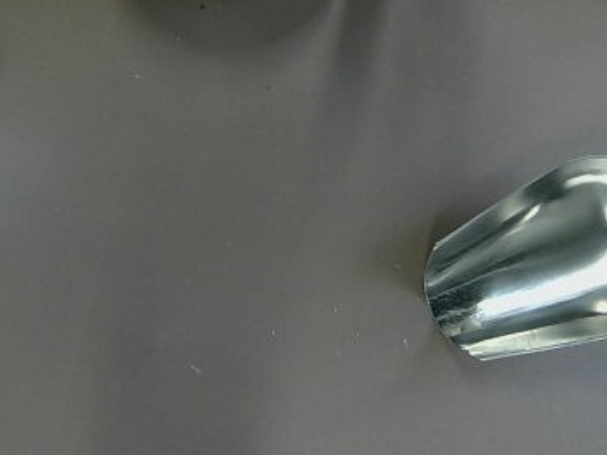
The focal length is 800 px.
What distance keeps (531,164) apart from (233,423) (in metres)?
0.23

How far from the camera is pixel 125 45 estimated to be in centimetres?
48.3

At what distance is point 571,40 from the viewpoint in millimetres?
479

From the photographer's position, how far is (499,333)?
44.3 cm

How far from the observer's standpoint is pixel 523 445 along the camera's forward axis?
453 millimetres

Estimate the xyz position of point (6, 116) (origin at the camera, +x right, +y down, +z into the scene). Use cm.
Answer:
(-17.4, -6.6, 48.0)

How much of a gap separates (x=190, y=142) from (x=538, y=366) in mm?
241

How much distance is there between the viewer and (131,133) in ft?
1.56

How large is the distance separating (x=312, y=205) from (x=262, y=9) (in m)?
0.13

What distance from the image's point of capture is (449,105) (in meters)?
0.47

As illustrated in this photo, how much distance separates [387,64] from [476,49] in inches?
2.24

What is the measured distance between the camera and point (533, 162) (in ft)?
1.54

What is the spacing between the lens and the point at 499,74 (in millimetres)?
477

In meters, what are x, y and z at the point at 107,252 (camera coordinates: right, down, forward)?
(-0.111, 0.014, 0.469)

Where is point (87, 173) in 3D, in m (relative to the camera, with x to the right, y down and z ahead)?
(-0.126, -0.032, 0.475)

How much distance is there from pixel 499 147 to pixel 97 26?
0.832 feet

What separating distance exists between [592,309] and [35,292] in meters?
0.31

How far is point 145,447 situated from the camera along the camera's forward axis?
0.46m

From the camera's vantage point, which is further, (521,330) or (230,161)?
(230,161)
